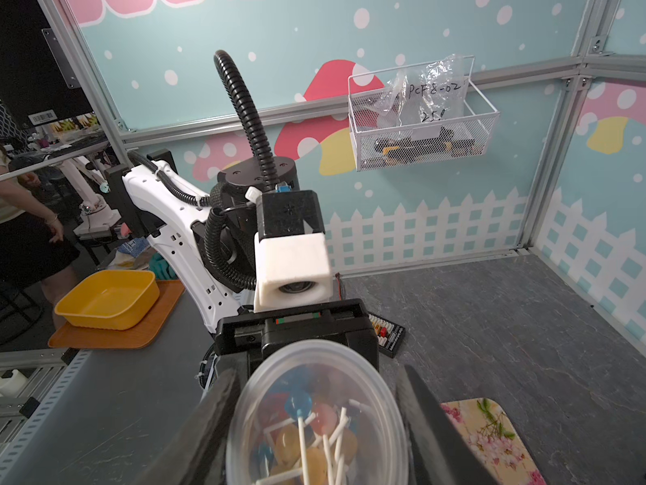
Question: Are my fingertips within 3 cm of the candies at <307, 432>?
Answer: yes

